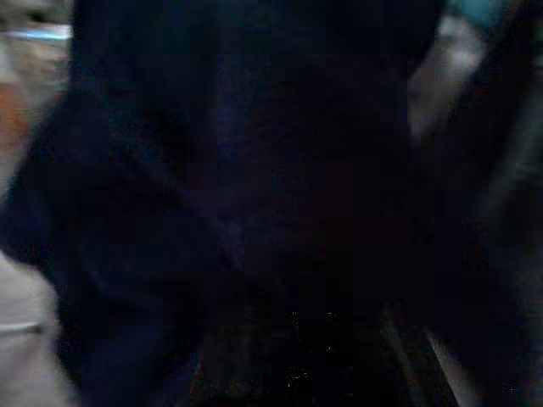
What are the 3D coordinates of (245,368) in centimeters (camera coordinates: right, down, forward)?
(-0.4, 2.7, 5.4)

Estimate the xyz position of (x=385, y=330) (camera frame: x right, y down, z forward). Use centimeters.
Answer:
(2.0, 2.3, 5.9)

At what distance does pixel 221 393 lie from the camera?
0.05 m

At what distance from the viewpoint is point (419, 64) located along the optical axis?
66 millimetres

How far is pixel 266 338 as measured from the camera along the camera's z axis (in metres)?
0.06

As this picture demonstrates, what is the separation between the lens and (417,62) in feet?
0.21

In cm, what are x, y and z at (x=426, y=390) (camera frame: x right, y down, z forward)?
(2.4, 3.0, 5.4)

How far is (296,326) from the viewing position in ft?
0.19

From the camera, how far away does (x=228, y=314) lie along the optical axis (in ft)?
0.20

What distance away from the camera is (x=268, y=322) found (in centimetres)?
5.9

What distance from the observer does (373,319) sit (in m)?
0.06

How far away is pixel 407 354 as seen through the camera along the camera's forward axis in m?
0.06
